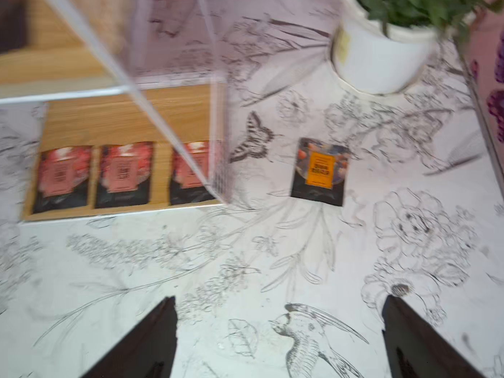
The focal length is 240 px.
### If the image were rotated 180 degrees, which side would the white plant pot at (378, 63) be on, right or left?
Left.

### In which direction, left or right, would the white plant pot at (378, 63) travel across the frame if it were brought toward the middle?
Left.

